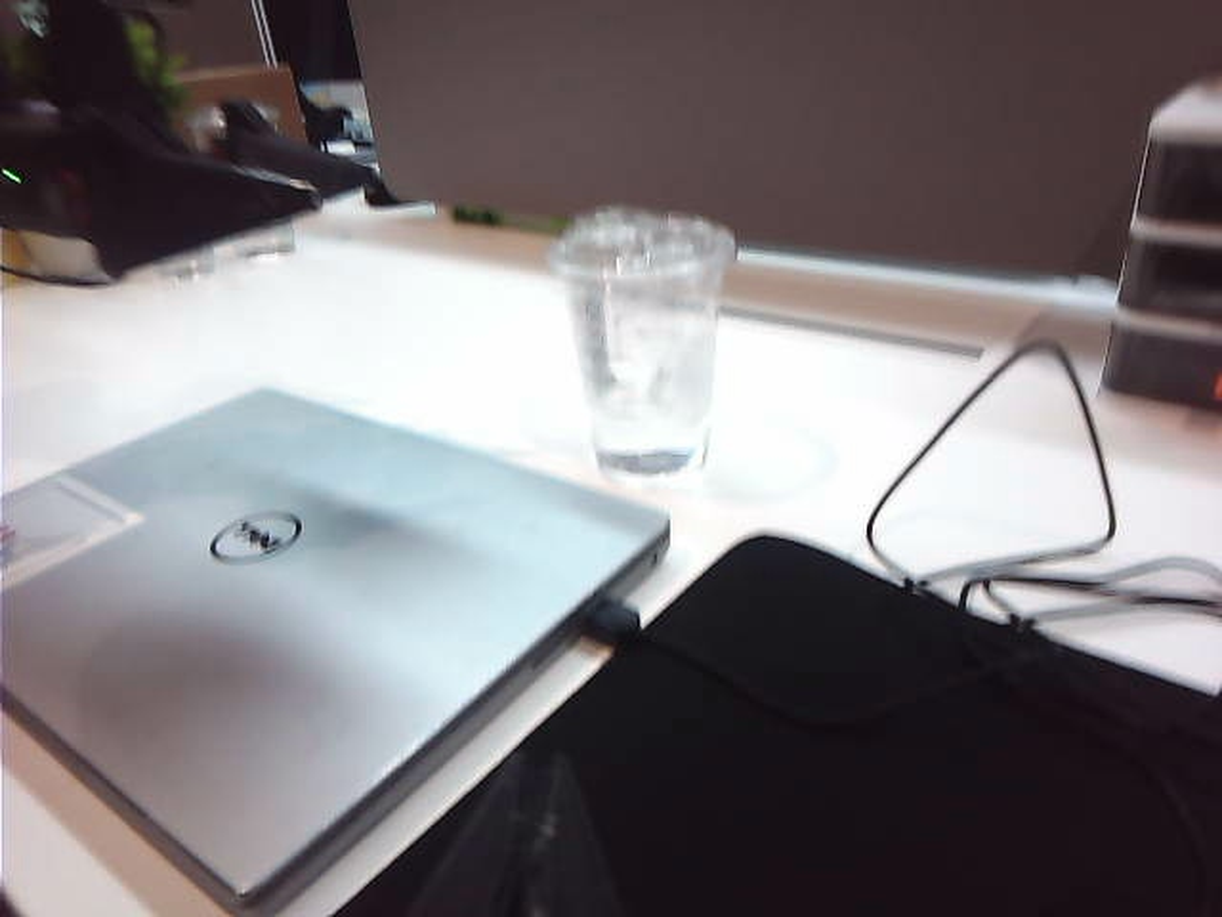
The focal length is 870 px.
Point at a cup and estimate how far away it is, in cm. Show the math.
Location: (648, 346)
Edges: (609, 468), (650, 212)
Span in the image = √((650 - 609)² + (468 - 212)²) = 259 px
True span ≈ 13.7 cm
Distance from the camera = focal length × true span / span in the image = 870 × 13.7 / 259 = 46.0 cm
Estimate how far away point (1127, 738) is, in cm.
28.4
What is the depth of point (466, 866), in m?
0.081
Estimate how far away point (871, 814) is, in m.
0.264
